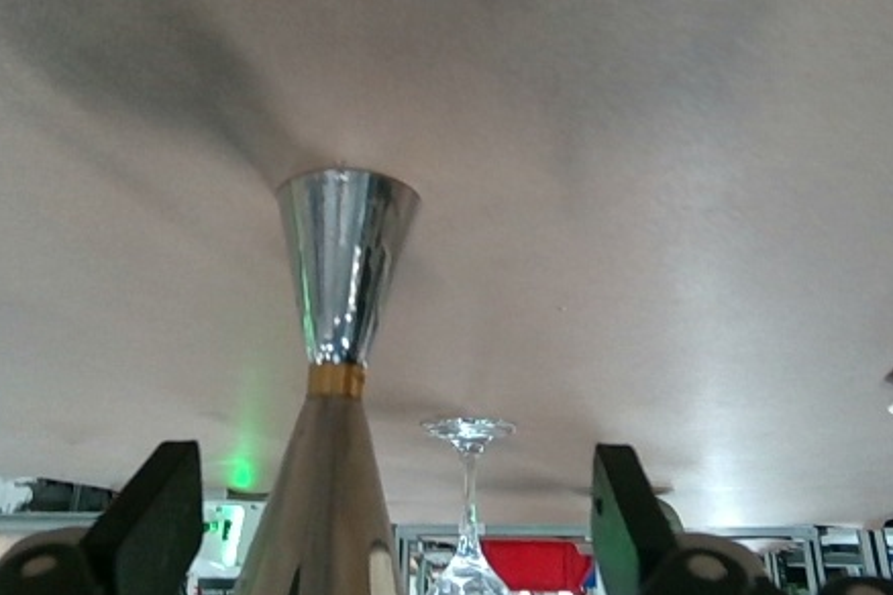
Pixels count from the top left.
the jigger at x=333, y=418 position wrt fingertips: 17mm left; 7mm up; 29mm forward.
